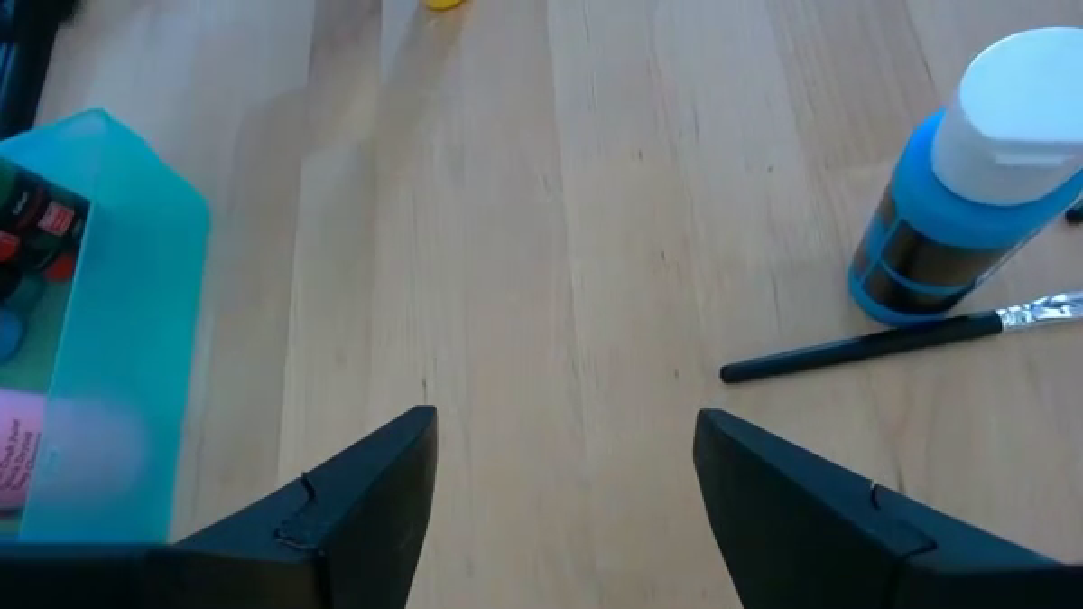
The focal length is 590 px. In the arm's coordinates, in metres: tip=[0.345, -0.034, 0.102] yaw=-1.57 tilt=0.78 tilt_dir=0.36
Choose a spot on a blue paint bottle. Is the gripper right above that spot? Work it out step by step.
Blue paint bottle: pixel (988, 172)
Where the gripper would land: (641, 490)
Gap right in the picture ≈ 0.085 m
Gap up in the picture ≈ 0.050 m
Picture right, in the arm's axes = (cos(yaw), sin(yaw)) = (cos(-1.57), sin(-1.57)) = (0.001, -1.000)
Picture up, in the arm's axes = (-sin(yaw), cos(yaw)) = (1.000, 0.001)
Move = gap right · picture right + gap up · picture up = 0.085 · (0.001, -1.000) + 0.050 · (1.000, 0.001) = (0.050, -0.085) m
Goal = tip + move = (0.345, -0.034) + (0.050, -0.085) = (0.395, -0.119) m
Distance to move = √(0.050² + (-0.085)²) = 0.099 m
Lined up (within 0.02 m)? 0.099 ≥ 0.02, so no
